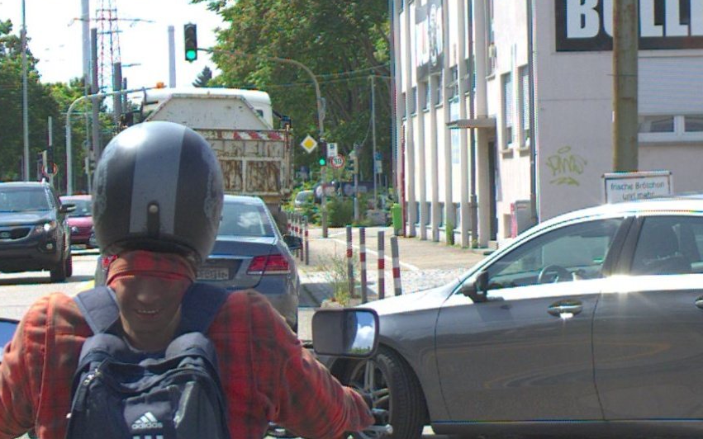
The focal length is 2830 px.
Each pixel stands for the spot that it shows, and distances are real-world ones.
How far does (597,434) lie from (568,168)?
34634mm

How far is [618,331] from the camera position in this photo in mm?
15112

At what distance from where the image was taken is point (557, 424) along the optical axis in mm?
15423

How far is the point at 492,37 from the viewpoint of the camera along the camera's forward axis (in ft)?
210

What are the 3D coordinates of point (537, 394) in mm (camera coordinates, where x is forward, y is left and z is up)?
(15448, -1010, -949)

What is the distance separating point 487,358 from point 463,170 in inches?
2241

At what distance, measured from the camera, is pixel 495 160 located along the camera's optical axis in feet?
209

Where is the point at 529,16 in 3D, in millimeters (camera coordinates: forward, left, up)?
(55381, -3457, 3930)

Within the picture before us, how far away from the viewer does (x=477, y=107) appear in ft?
224

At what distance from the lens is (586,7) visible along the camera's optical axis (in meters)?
49.7

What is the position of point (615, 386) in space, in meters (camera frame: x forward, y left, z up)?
(15.10, -1.41, -0.89)

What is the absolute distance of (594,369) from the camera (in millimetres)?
15217

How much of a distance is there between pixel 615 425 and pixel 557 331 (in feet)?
2.02

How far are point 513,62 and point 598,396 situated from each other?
146 feet

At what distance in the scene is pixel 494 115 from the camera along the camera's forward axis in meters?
63.5

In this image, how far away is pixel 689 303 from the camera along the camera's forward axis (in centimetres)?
1485
